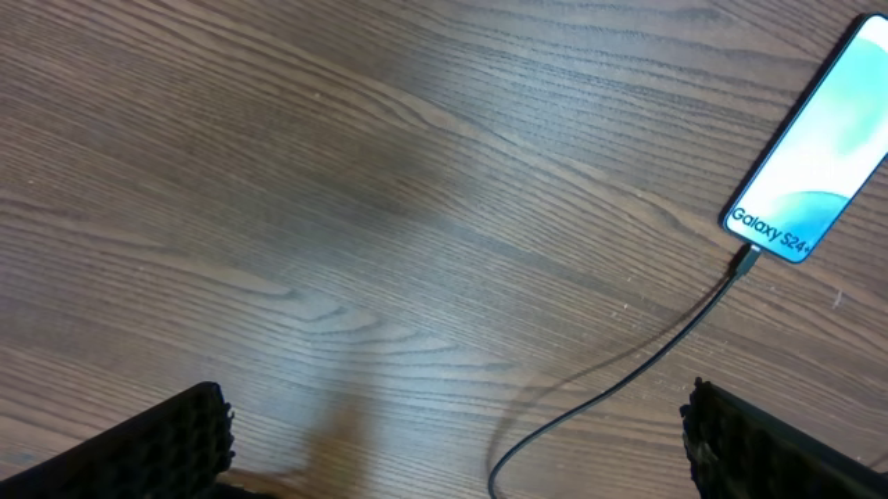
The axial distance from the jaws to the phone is 235 millimeters.
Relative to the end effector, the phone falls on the right.
